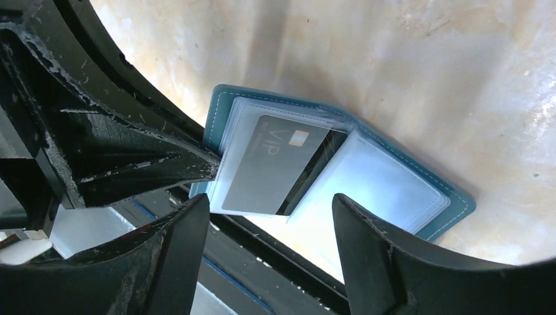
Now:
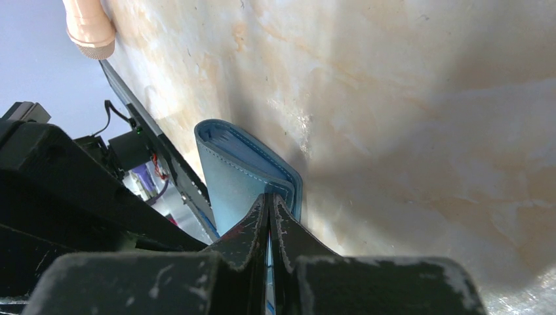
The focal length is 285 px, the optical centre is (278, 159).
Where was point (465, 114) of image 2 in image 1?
out of view
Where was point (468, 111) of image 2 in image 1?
out of view
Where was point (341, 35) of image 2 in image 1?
out of view
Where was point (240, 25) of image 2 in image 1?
out of view
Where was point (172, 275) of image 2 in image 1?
on the gripper
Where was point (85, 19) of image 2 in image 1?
out of view
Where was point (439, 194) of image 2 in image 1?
[457, 12]
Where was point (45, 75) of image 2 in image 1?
out of view
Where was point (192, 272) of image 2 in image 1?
on the gripper
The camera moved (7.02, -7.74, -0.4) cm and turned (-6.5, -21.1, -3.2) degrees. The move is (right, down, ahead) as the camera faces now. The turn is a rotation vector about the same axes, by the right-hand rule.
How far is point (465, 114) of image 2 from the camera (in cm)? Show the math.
Match in image 1: out of view, so can't triangulate
Depth by eye: about 6.4 cm
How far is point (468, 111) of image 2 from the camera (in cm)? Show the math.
Match in image 1: out of view, so can't triangulate
Depth by eye: about 6.3 cm
